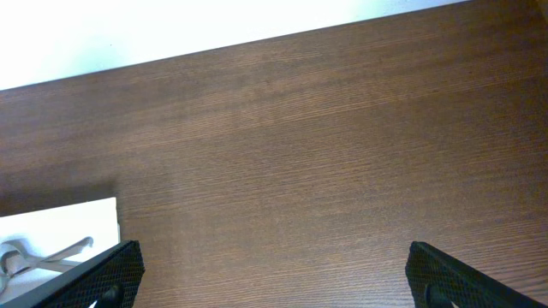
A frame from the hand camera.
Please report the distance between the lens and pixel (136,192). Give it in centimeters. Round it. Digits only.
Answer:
40
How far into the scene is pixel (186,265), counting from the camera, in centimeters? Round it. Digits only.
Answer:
37
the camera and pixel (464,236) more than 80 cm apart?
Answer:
no
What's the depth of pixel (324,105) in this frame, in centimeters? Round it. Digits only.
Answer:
41
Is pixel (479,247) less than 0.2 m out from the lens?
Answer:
no
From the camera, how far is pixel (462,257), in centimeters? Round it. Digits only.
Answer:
35
